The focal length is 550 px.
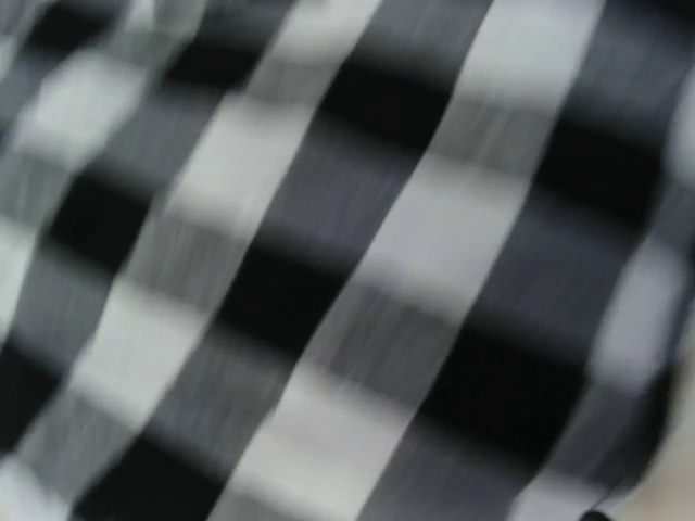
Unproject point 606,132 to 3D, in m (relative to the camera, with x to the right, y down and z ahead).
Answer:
(0.088, -0.043, 0.172)

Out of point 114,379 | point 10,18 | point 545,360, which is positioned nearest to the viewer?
point 545,360

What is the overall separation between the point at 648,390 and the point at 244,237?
0.14 m

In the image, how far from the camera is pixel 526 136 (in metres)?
0.18

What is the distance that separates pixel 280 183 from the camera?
195mm

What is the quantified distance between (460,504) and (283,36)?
0.588 ft

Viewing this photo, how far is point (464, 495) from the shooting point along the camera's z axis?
15.4 cm

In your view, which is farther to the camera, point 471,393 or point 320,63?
point 320,63

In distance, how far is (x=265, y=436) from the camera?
17.6 cm

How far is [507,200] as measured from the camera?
6.90 inches

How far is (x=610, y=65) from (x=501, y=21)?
42 mm

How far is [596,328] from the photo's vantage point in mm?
160

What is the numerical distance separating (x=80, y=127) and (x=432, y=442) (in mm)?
190

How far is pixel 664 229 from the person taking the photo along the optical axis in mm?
162

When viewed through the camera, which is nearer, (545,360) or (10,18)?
(545,360)

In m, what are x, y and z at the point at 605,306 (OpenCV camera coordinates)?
(0.081, 0.014, 0.161)

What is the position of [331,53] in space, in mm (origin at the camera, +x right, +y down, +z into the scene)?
(-4, -79, 203)

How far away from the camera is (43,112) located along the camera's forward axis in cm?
23.0

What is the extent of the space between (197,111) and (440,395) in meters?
0.14

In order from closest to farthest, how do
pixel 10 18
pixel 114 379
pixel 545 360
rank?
pixel 545 360, pixel 114 379, pixel 10 18

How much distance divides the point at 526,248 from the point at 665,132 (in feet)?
0.21

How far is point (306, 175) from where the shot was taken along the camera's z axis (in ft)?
0.64

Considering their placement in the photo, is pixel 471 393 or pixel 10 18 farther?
pixel 10 18
